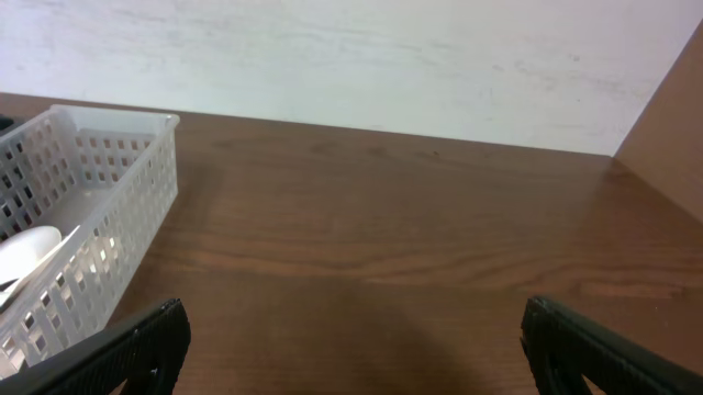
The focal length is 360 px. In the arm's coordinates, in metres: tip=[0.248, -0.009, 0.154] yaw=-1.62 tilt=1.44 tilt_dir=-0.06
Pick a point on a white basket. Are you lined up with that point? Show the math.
White basket: at (89, 157)
Going straight down, the gripper lands: below the image
Offset right in the image ≈ -0.264 m
Offset up in the image ≈ 0.272 m
Image right, in the arm's axes = (cos(yaw), sin(yaw)) = (cos(-1.62), sin(-1.62)) = (-0.049, -0.999)
Image up, in the arm's axes = (-sin(yaw), cos(yaw)) = (0.999, -0.049)
Move = offset right * image right + offset up * image up = -0.264 * (-0.049, -0.999) + 0.272 * (0.999, -0.049) = (0.285, 0.250) m
Goal = tip + move = (0.248, -0.009) + (0.285, 0.250) = (0.533, 0.241) m
Distance to move = sqrt(0.285^2 + 0.250^2) = 0.379 m
Lined up (within 0.02 m)? 0.379 >= 0.02, so no
